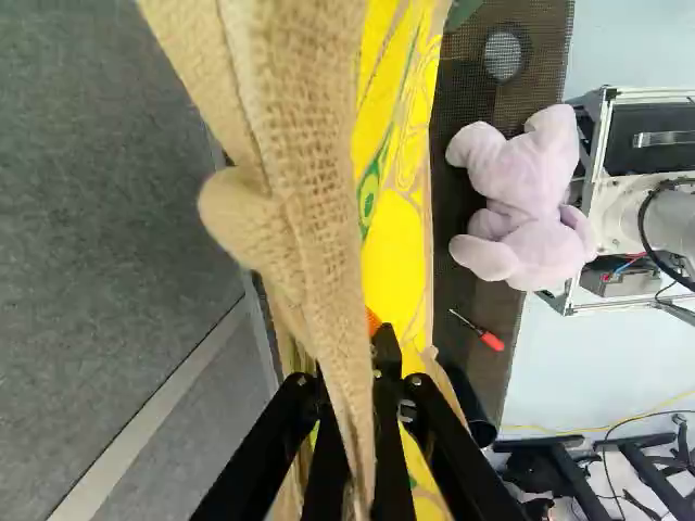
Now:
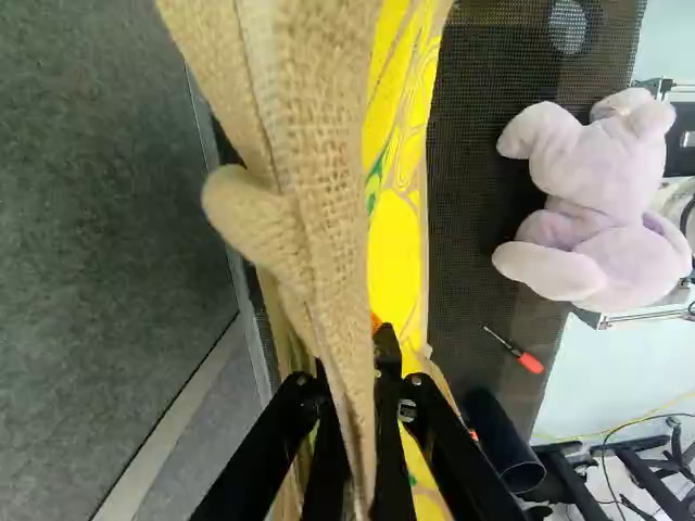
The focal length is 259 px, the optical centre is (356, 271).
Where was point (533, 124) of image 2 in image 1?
[467, 140]
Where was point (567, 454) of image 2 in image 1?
[568, 447]
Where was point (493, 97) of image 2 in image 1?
[441, 118]
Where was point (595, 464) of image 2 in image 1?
[599, 459]
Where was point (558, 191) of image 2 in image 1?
[488, 193]
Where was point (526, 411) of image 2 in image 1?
[493, 387]
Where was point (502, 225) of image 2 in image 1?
[458, 221]
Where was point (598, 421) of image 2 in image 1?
[599, 416]
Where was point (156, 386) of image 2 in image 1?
[181, 337]
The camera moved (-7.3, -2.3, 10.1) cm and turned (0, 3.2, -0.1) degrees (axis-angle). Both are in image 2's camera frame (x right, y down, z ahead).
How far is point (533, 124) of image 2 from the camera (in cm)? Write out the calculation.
Match in image 1: (467, 140)
Lens distortion: small
Corrected for the turn = (467, 140) rotated by (0, -3.2, 0.1) degrees = (450, 143)
Shift in x = 450 - 533 = -83 px
Pixels from centre = 450 - 356 = 94 px
Depth = (focal length · move right - pixels from centre · move ahead) / shift = (259 · (-7.3) - 94 · 10.1) / (-83) = (-1890.7 - 949.4) / (-83) = -2840.1 / (-83) = 34.2 cm
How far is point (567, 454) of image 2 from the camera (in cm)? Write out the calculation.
Match in image 1: (568, 447)
Lens distortion: too large to triangulate
Depth ≈ 164.3 cm
